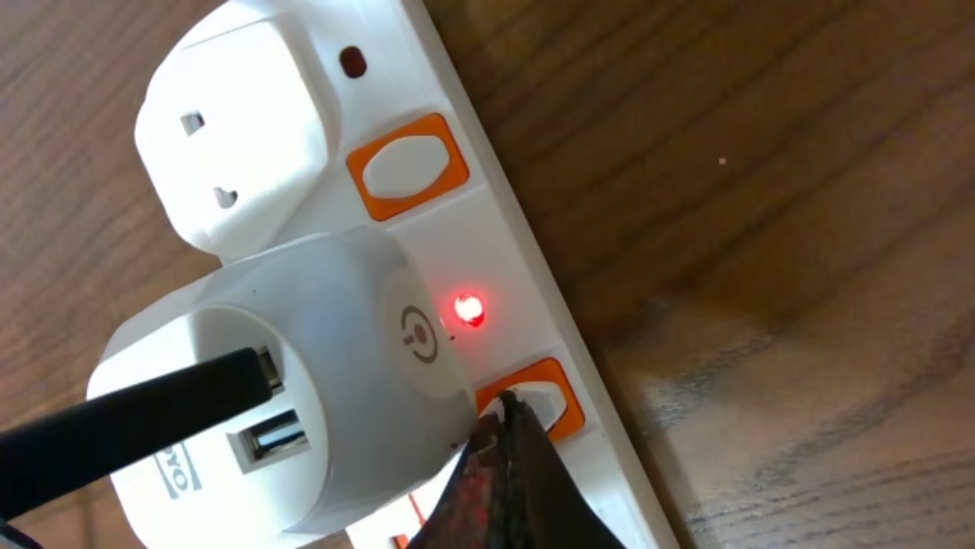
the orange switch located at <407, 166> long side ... 0.9 inches
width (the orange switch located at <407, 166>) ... 0.6 inches
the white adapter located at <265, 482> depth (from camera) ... 3.1 inches
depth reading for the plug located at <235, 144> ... 4.2 inches
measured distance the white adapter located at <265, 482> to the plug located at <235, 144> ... 2.8 inches
